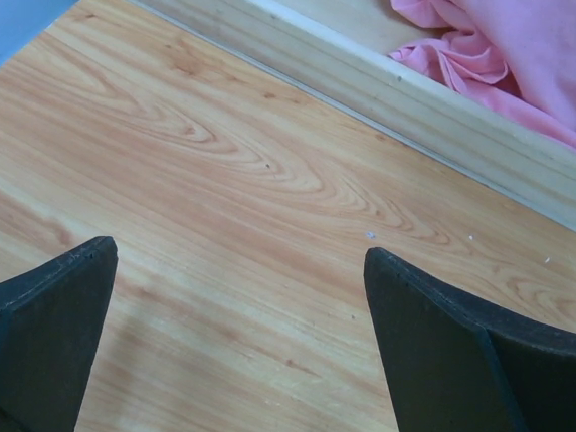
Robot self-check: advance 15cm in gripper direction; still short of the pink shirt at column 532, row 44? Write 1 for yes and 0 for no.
1
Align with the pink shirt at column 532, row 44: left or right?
Right
